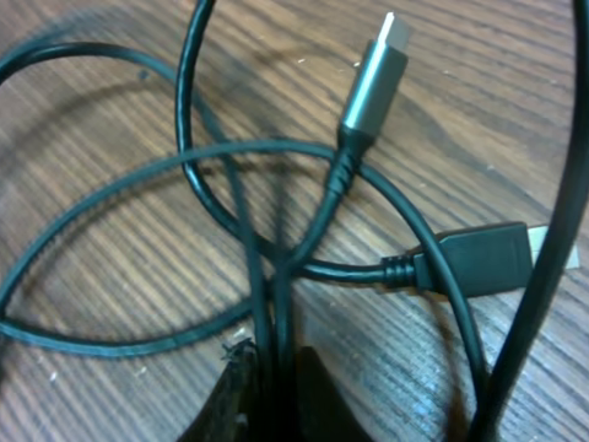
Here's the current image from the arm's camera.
From the viewpoint of this photo, the spot at pixel x=454, y=271 is 10.1 cm away.
The distance between the camera and the spot at pixel x=100, y=189 comes out to 12.5 cm.
Out of the spot at pixel x=547, y=108 and the spot at pixel x=355, y=364, closest to the camera is the spot at pixel x=355, y=364.
Along the camera's viewing axis, the spot at pixel x=449, y=178 is 11.9 cm out.
The estimated depth of the spot at pixel x=539, y=197 from the camera is 11.4 cm.
